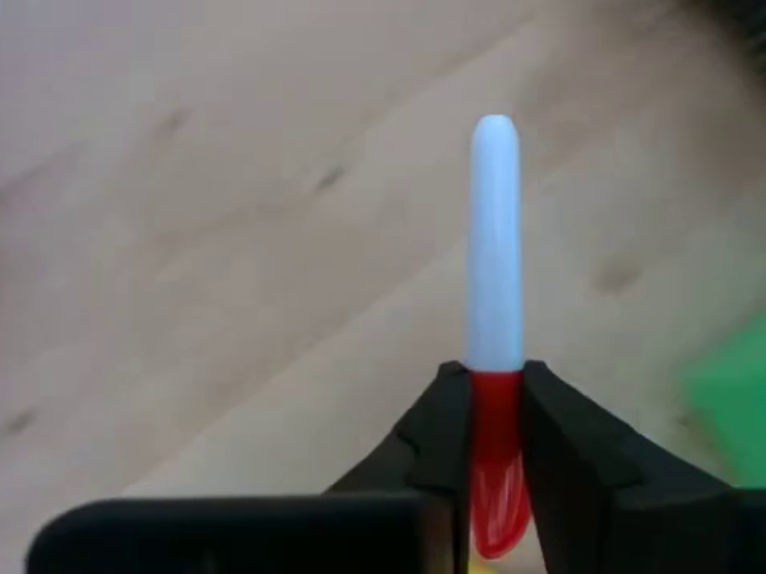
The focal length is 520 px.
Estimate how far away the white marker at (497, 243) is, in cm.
11.4
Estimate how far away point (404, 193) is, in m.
0.170
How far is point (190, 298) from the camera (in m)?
0.157
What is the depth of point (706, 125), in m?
0.189
